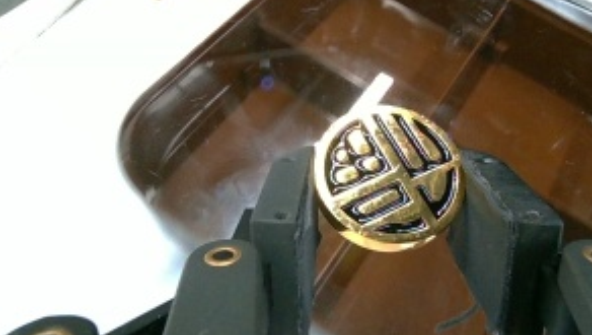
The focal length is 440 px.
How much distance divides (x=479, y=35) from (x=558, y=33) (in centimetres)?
5.6

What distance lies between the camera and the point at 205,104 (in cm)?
28.3

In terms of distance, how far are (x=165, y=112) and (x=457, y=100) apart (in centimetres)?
20.0

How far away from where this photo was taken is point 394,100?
0.309 meters

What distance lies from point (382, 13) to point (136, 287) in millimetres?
262

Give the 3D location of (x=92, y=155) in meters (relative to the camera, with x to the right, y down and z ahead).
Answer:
(-0.126, -0.008, 0.291)

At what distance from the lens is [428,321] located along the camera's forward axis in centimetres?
24.6

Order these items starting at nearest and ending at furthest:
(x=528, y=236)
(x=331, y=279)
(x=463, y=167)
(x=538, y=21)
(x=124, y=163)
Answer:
(x=528, y=236), (x=463, y=167), (x=124, y=163), (x=331, y=279), (x=538, y=21)

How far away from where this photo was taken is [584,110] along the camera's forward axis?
0.989 feet

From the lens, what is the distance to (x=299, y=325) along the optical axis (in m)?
0.080

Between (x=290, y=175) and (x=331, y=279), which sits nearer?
(x=290, y=175)

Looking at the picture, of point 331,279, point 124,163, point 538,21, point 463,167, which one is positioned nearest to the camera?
point 463,167

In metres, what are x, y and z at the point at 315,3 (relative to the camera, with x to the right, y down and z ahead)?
(0.015, -0.126, 0.336)

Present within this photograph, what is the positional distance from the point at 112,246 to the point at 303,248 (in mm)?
216

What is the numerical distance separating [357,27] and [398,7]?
1.62 inches

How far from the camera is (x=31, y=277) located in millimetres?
259

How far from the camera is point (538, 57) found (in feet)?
0.991

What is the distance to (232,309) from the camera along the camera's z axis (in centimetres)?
6.0

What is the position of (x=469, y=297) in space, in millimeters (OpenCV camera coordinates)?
(103, 77, 252)

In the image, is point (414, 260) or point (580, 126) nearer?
point (414, 260)

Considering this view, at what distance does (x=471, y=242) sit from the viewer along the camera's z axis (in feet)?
0.285

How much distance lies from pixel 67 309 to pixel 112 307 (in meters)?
0.023

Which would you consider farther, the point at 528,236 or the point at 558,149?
the point at 558,149
